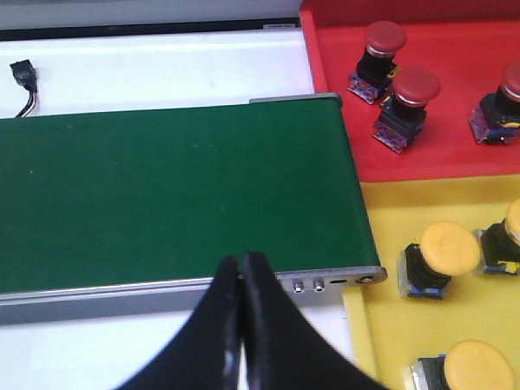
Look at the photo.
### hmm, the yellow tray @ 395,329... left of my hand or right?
right

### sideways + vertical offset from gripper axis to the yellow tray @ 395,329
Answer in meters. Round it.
0.11 meters to the right / 0.16 meters down

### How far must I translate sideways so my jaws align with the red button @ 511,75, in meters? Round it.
0.22 meters to the right

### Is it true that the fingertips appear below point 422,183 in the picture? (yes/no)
yes

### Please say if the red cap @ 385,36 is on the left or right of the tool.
right

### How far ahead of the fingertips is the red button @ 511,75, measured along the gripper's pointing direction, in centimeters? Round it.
27 centimeters

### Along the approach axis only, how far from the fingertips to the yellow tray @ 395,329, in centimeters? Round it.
17 centimeters

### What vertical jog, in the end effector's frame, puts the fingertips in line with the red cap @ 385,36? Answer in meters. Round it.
0.05 meters up

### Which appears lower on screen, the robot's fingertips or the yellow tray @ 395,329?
the yellow tray @ 395,329

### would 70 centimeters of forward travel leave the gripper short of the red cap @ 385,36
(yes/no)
no

